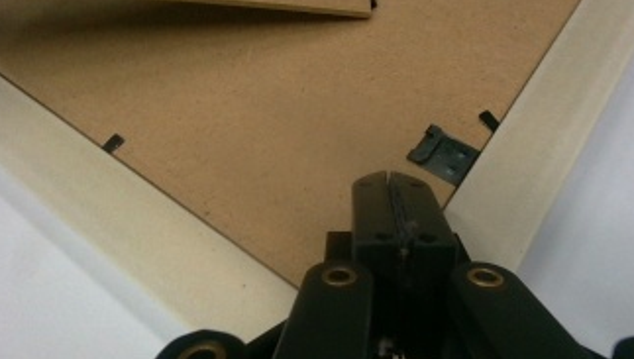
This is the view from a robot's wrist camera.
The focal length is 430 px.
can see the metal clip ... Yep.
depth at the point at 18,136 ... 160 millimeters.
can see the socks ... Nope.
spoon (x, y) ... Spoon not visible.
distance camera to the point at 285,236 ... 112 millimeters.
